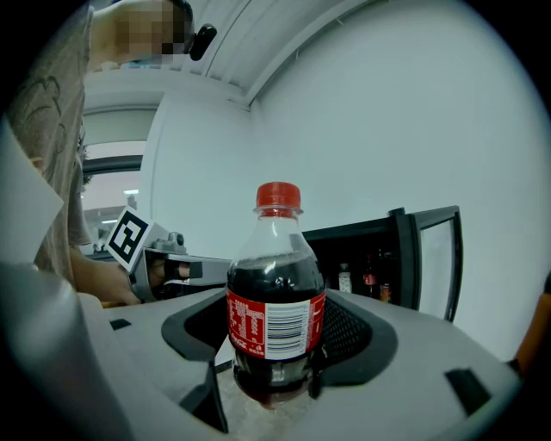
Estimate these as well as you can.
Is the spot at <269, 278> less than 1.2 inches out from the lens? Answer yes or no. no
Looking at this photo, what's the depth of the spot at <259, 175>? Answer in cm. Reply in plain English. In camera coordinates, the spot at <259, 175> has a depth of 118.8 centimetres.
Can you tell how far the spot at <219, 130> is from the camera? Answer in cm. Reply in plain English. Measured from the camera, the spot at <219, 130> is 102.6 centimetres away.
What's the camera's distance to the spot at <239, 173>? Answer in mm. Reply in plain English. Measured from the camera, the spot at <239, 173> is 1070 millimetres away.
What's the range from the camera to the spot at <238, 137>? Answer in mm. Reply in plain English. The camera is separated from the spot at <238, 137> by 1128 millimetres.
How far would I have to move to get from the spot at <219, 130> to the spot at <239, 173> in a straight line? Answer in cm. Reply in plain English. The segment joining the spot at <219, 130> and the spot at <239, 173> has a length of 49.8 centimetres.
